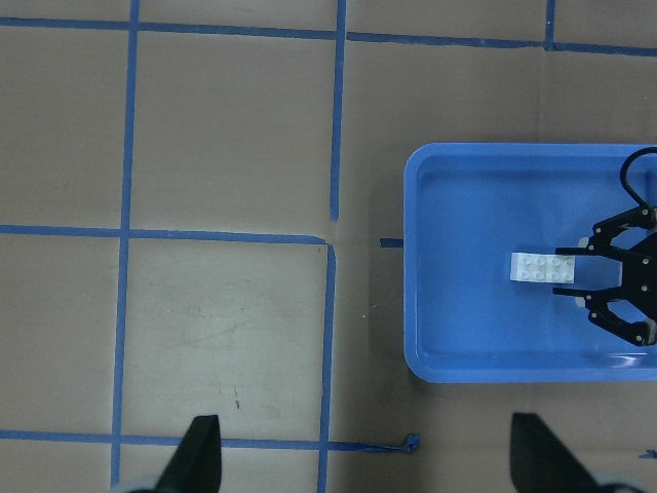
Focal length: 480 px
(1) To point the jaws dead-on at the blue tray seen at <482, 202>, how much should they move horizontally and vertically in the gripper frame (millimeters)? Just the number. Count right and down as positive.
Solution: (163, -65)
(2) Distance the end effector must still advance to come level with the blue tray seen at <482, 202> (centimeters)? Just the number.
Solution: 41.2
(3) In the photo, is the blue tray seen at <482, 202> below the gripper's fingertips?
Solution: no
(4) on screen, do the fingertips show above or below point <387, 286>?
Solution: below
